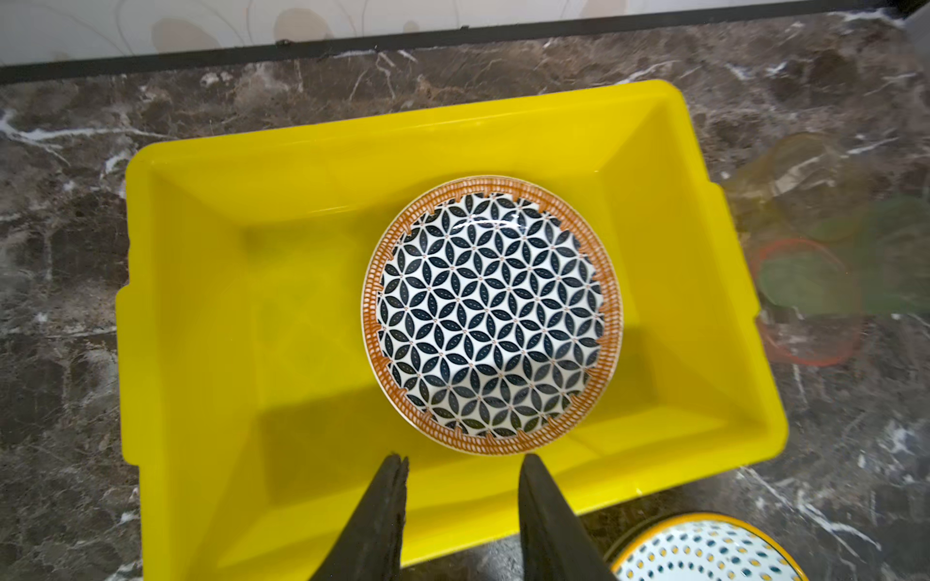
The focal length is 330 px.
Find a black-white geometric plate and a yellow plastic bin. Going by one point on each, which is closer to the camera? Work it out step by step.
Black-white geometric plate: pixel (490, 311), depth ≈ 27.6 cm
Yellow plastic bin: pixel (352, 131), depth ≈ 20.6 cm
Compare the depths: 20.6 < 27.6
Closer to the camera: yellow plastic bin
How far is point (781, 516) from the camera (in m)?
0.289
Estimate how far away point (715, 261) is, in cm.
21.6
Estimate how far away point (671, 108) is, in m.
0.231
